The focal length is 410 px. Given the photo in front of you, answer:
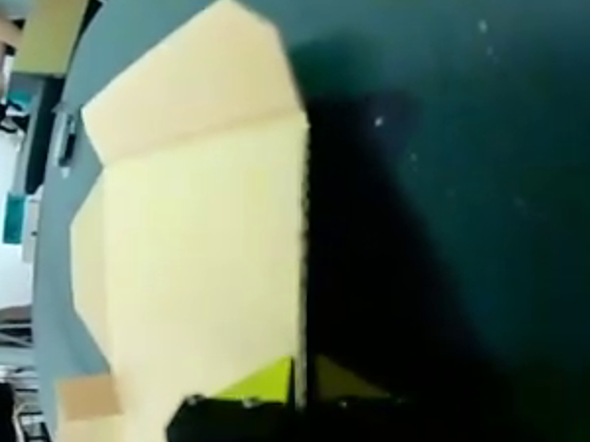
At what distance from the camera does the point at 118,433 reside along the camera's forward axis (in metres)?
0.249

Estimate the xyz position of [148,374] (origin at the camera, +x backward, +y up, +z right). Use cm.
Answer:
(-20.6, -8.5, -8.0)

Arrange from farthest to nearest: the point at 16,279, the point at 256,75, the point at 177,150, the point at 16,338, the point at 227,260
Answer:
the point at 16,279, the point at 16,338, the point at 177,150, the point at 227,260, the point at 256,75

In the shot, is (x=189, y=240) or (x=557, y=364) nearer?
(x=557, y=364)

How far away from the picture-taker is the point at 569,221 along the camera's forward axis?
0.251 ft

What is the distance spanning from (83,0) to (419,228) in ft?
4.532

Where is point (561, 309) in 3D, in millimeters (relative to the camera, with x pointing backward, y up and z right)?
(-75, -20, 58)

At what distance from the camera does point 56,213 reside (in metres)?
0.509

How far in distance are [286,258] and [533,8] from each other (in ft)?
0.345

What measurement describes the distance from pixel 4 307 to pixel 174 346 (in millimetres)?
3141

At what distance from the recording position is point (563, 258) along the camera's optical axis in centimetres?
7.7

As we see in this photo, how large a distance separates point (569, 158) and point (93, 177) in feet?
1.274

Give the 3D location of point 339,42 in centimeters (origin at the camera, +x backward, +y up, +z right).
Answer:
(-13.6, 6.3, 1.6)

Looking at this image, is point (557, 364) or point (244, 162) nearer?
point (557, 364)

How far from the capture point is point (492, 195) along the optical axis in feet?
0.300

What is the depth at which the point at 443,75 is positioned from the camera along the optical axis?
104mm

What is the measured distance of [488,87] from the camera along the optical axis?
0.094 metres

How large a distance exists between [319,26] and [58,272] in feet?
1.537

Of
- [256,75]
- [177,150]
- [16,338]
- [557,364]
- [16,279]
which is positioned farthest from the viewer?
[16,279]

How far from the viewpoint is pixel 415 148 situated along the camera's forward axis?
10.9 cm

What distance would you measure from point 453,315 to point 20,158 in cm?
180.3

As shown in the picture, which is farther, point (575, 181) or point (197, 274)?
point (197, 274)

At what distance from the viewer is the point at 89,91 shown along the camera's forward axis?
1.516 ft
